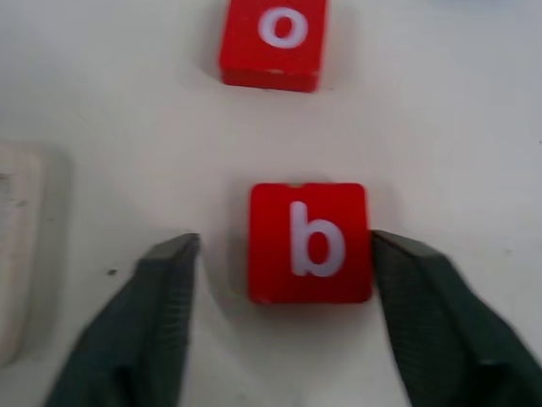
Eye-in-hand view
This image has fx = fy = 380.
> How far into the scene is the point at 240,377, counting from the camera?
4.1 inches
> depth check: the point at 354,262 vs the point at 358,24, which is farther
the point at 358,24
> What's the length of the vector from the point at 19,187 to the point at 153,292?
2.7 inches
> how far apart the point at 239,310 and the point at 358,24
4.2 inches
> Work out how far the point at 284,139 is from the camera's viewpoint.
4.9 inches
